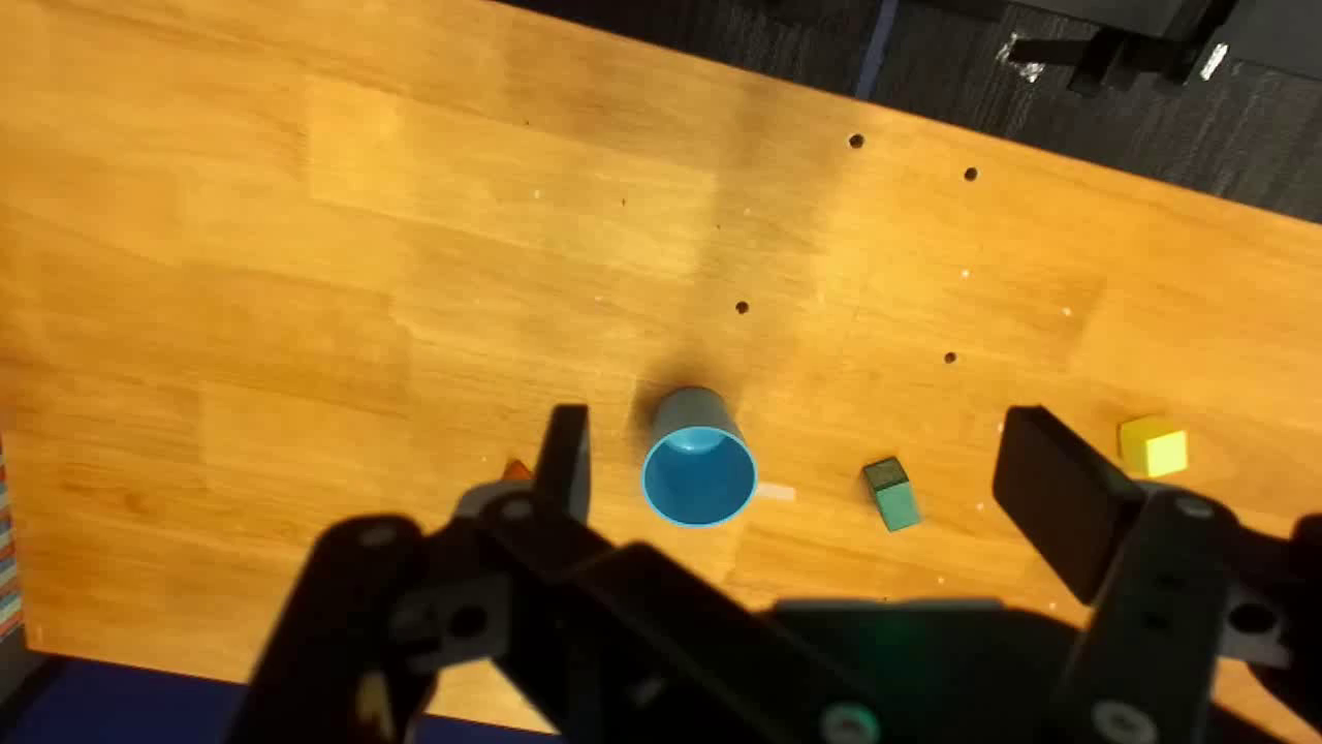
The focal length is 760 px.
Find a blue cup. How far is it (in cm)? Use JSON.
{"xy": [698, 477], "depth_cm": 57.9}
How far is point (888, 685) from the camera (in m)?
0.084
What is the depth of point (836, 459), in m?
0.593
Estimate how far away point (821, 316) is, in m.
0.549
